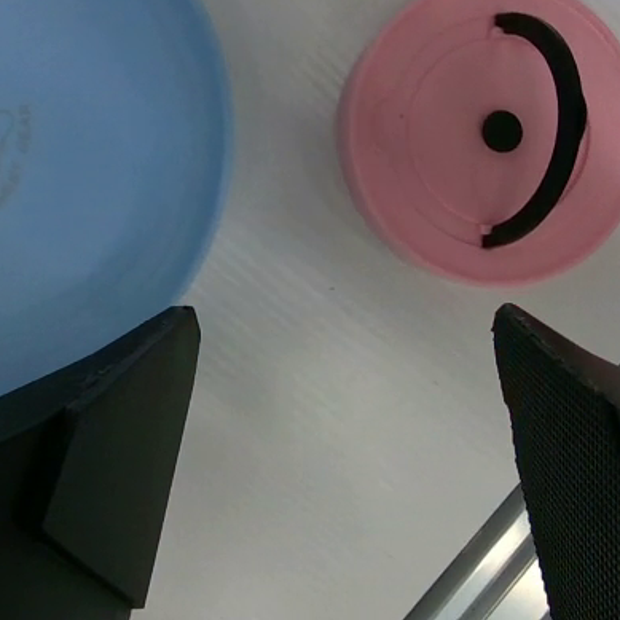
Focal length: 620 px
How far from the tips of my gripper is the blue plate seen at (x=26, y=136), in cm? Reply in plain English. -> Looks like 15.5 cm.
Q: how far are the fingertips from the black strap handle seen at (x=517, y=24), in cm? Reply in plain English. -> 14.4 cm.
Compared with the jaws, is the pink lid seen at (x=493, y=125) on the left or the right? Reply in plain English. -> The answer is right.
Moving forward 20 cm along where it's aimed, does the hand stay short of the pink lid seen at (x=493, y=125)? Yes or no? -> no
